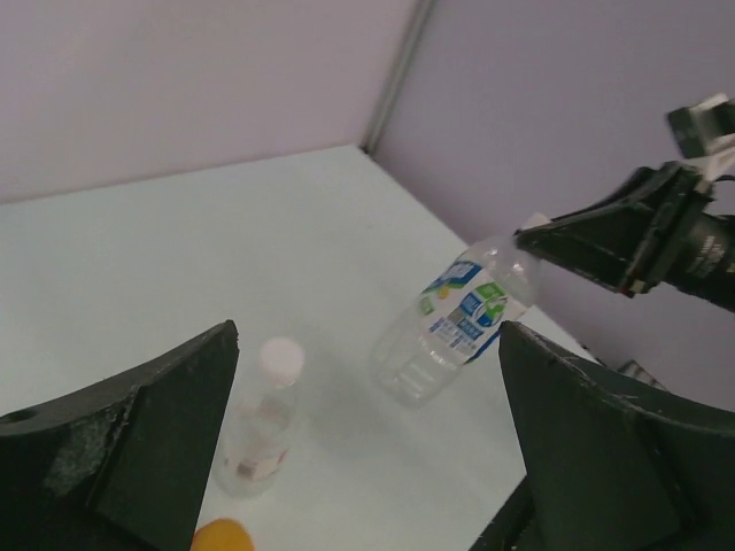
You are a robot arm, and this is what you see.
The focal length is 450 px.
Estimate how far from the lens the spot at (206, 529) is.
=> Roughly 32.6 cm.
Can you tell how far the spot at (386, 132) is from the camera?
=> About 107.3 cm from the camera.
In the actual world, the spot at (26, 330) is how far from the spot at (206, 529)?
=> Around 33.7 cm.
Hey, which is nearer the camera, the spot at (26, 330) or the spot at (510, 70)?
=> The spot at (26, 330) is nearer.
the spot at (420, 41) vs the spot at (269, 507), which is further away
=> The spot at (420, 41).
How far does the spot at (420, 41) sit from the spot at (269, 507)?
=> My estimate is 90.2 cm.
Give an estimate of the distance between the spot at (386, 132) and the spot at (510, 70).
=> Best guess: 33.0 cm.
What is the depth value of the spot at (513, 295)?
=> Somewhere near 35.2 cm.
